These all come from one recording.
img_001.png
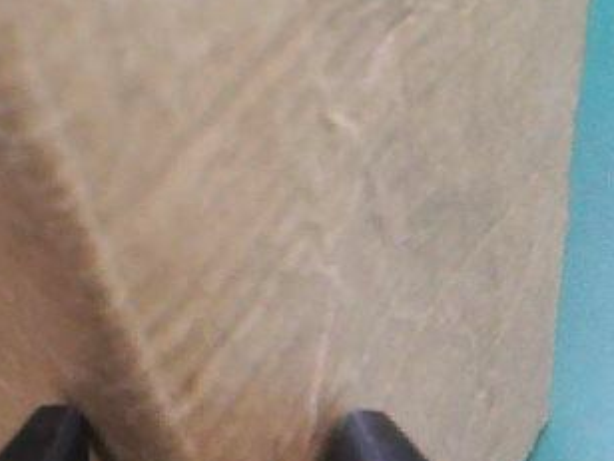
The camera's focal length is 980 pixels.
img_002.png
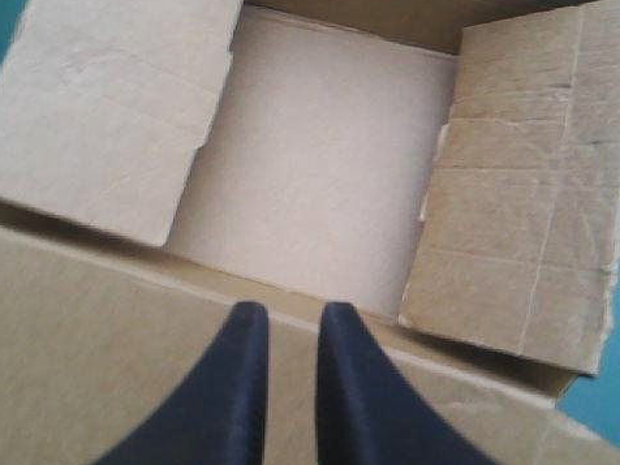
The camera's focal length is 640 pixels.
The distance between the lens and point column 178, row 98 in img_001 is 0.079 meters.
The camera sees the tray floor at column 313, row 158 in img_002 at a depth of 0.396 meters.
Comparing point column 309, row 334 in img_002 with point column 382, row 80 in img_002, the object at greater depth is point column 382, row 80 in img_002.
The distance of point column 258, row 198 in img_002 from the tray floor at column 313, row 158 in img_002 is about 0.043 meters.
